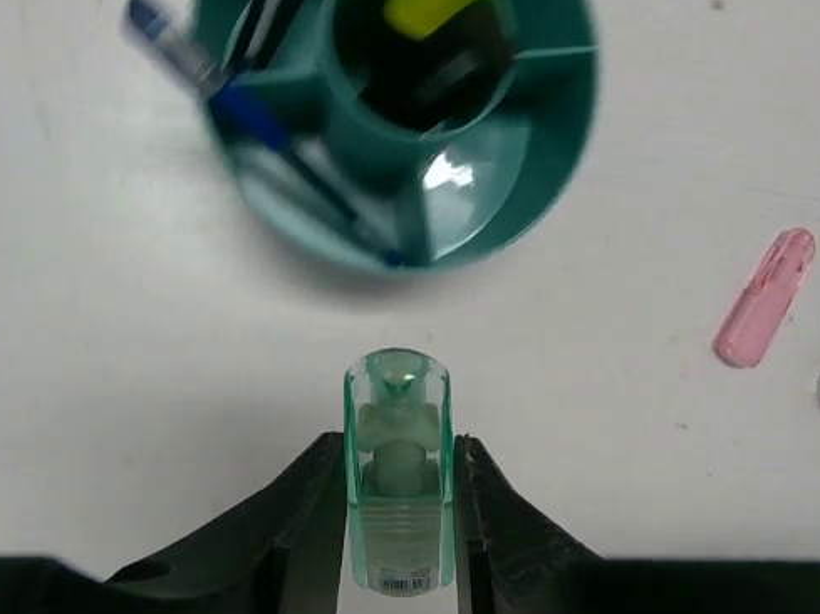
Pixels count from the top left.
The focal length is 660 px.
[request] How long would the pink highlighter located at (757, 317) be if I held it up to a ruler in centimeters?
[reply] Around 8.9cm.
[request] how wide the pink highlighter located at (757, 317) is in centimeters?
[reply] Around 2.7cm.
[request] Along the viewing direction, how far away is the pink highlighter located at (757, 317) in centimeters?
[reply] Around 37.2cm.
